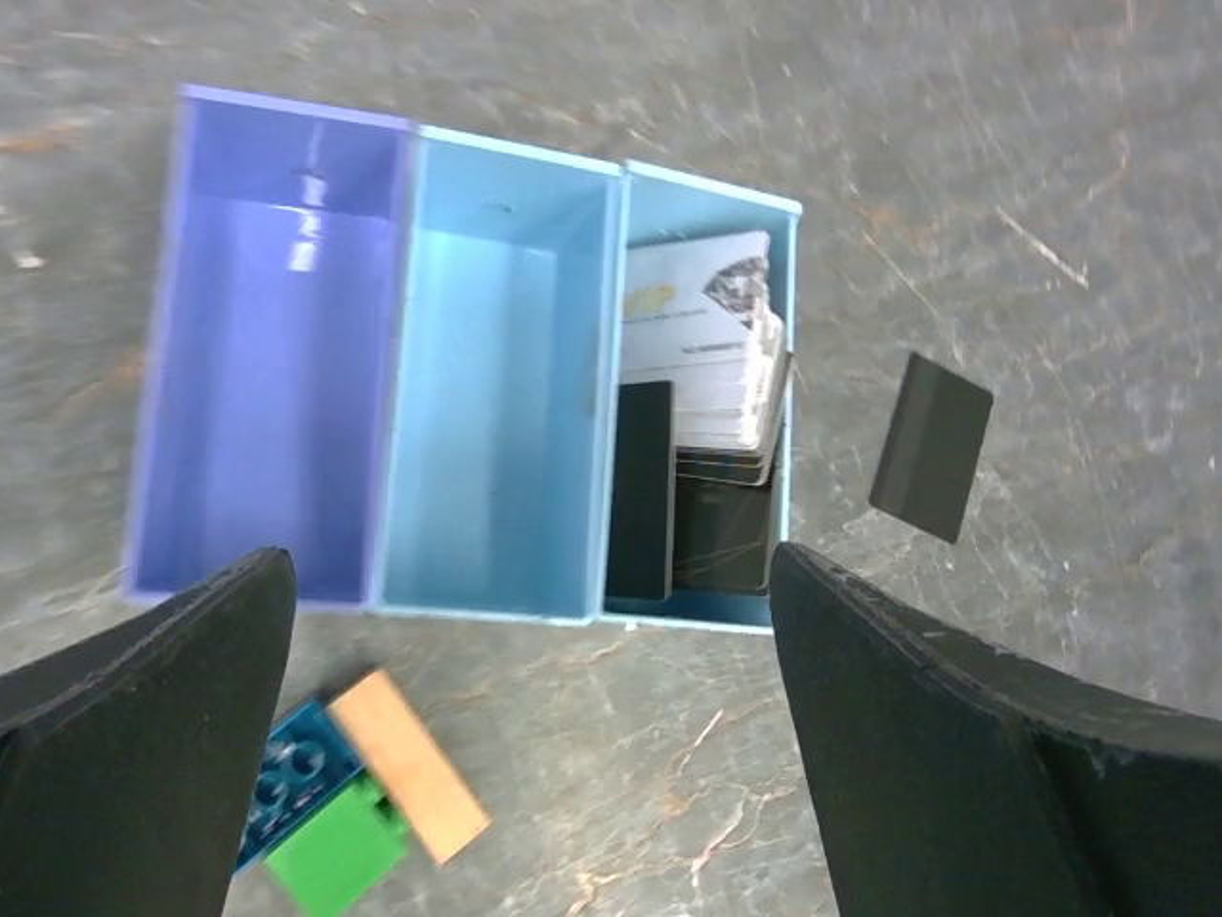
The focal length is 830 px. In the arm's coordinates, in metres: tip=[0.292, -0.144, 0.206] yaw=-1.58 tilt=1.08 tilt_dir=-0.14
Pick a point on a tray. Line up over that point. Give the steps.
Tray: pixel (491, 574)
Going straight down, the gripper lands at: (417, 590)
Error right in the image ≈ 0.031 m
Error up in the image ≈ 0.007 m
Image right, in the arm's axes = (cos(yaw), sin(yaw)) = (cos(-1.58), sin(-1.58)) = (-0.009, -1.000)
Image up, in the arm's axes = (-sin(yaw), cos(yaw)) = (1.000, -0.009)
Move = error right × image right + error up × image up = 0.031 × (-0.009, -1.000) + 0.007 × (1.000, -0.009) = (0.007, -0.031) m
Goal = tip + move = (0.292, -0.144) + (0.007, -0.031) = (0.299, -0.175) m
Distance to move = √(0.007² + (-0.031)²) = 0.032 m
Lined up to begin with (within 0.02 m)? 0.032 ≥ 0.02, so no
